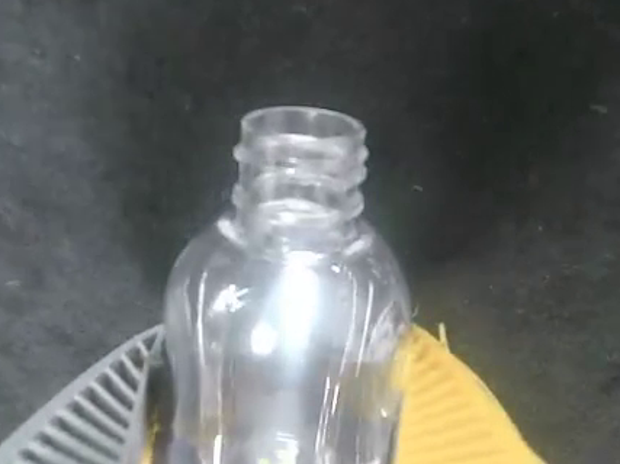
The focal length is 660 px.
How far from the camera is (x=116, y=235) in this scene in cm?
12.1

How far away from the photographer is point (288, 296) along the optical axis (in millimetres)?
105

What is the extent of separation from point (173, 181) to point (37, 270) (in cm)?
3.2

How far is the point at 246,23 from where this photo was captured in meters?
0.109

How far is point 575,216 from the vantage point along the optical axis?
0.432ft

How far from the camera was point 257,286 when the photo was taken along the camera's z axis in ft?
0.346

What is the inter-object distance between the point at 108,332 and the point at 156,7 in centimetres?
6.3

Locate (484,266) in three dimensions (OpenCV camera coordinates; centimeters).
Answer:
(3.5, 0.7, 13.4)

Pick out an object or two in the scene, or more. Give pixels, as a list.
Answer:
- clear uncapped bottle [292,276]

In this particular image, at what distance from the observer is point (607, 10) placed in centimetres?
11.5

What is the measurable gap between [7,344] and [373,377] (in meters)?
0.074

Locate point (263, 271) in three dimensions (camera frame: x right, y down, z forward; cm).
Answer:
(-0.7, 0.6, 10.6)

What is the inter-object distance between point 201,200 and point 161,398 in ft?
0.118

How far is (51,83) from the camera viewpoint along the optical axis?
0.355 ft

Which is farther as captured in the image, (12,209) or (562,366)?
(562,366)

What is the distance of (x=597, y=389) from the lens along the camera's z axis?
152 millimetres

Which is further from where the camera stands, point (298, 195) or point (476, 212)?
point (476, 212)

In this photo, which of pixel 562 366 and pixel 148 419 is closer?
pixel 148 419
